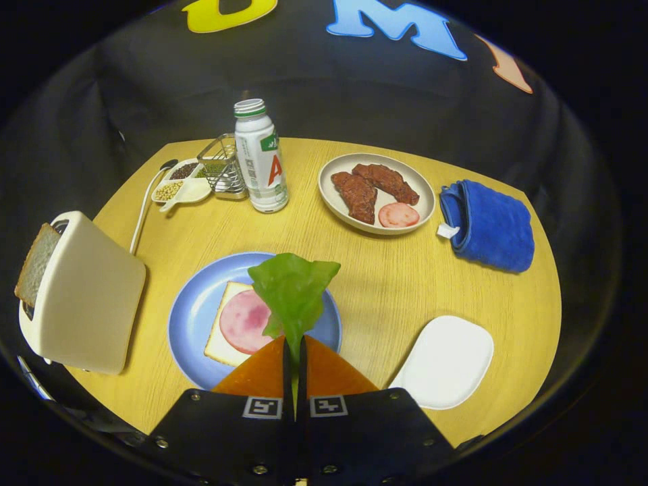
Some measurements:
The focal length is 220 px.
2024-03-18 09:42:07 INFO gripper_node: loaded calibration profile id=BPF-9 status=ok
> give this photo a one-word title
sandwich
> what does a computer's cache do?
it keeps frequently used data close at hand so the computer can get to it faster.
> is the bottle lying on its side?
no, the bottle is standing upright.
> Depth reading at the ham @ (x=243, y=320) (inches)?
8.7 inches
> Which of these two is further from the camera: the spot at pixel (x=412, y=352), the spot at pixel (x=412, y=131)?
The spot at pixel (x=412, y=131)
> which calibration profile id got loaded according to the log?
BPF-9
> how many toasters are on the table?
just one
